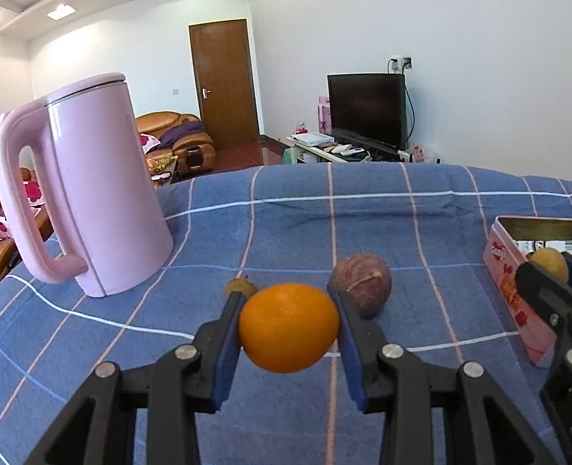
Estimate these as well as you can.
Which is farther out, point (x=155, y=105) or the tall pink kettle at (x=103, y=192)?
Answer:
Point (x=155, y=105)
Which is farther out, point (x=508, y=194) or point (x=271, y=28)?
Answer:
Point (x=271, y=28)
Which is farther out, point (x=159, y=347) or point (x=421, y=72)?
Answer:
Point (x=421, y=72)
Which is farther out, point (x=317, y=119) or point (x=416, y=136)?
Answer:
Point (x=317, y=119)
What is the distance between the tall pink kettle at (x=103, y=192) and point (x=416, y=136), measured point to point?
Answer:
163 cm
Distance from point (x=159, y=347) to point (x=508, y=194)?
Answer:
41 cm
